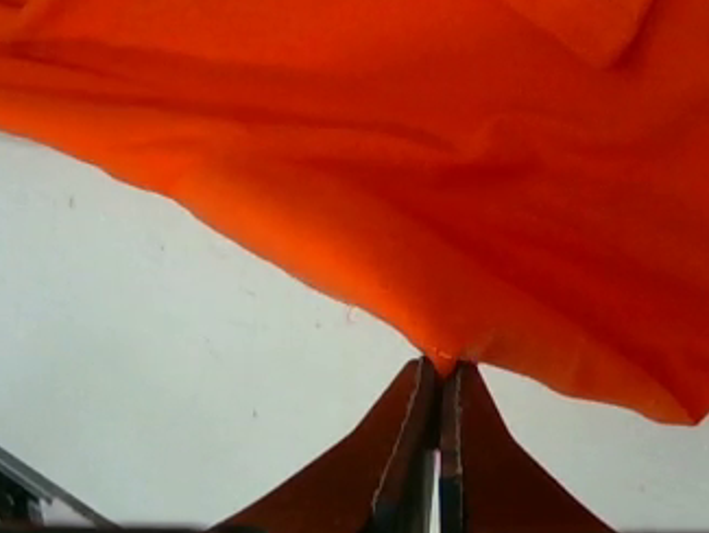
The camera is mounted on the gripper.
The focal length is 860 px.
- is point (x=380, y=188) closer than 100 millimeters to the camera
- nope
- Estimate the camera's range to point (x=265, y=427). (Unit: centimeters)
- Estimated at 41.7 centimeters.
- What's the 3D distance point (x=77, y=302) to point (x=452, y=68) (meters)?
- About 0.283 meters, straight-line.
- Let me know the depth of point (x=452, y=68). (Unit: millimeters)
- The camera is 284 millimeters from point (x=452, y=68).
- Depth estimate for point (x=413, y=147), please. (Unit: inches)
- About 11.7 inches.
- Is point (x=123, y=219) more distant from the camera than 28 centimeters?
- yep
